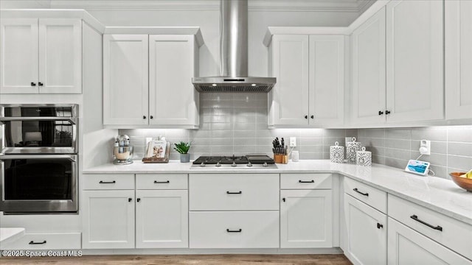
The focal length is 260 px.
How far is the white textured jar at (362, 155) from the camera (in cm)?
269.3
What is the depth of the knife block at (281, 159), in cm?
287.5
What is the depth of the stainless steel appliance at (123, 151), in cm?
282.0
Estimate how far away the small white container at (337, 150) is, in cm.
293.6
